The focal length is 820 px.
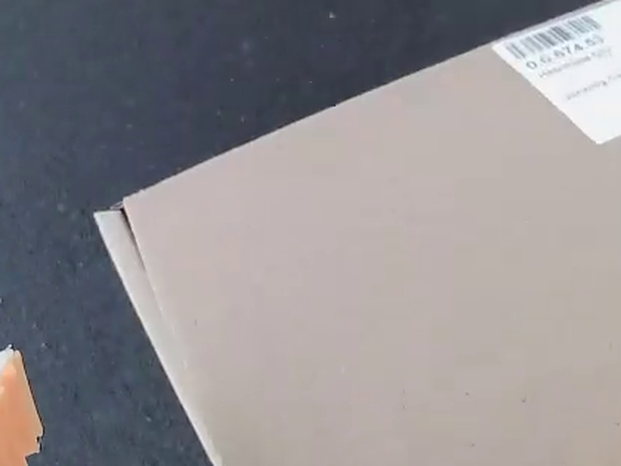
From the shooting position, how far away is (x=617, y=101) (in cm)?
17.4

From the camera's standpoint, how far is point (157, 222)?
17.3 centimetres

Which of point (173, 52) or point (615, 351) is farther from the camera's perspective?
point (173, 52)

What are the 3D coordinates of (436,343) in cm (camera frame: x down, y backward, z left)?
(2.1, -15.4, -2.4)

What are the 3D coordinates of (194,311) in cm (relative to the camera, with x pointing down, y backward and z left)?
(1.6, -16.3, 2.4)

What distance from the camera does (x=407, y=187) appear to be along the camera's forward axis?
0.559ft

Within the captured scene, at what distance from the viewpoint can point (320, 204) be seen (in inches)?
6.73

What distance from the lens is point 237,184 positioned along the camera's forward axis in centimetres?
17.6

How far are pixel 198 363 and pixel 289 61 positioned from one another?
0.485 ft

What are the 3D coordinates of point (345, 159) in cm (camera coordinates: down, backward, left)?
(-1.6, -17.5, -0.7)

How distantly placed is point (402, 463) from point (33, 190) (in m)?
0.176

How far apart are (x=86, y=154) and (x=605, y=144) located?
0.174m

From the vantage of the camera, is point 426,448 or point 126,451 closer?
point 426,448

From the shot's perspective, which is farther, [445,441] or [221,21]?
[221,21]

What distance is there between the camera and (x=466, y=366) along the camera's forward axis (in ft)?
0.494

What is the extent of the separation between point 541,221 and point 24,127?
0.615 ft

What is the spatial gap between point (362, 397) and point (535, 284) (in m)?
0.041

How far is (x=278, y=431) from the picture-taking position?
15.0 cm

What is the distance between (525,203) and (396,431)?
0.054 m

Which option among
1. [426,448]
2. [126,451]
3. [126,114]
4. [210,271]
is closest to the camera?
[426,448]

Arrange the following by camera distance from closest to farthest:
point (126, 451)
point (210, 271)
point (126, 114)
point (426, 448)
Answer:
point (426, 448), point (210, 271), point (126, 451), point (126, 114)

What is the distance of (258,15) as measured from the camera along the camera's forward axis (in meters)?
0.282

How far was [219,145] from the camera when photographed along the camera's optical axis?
272mm
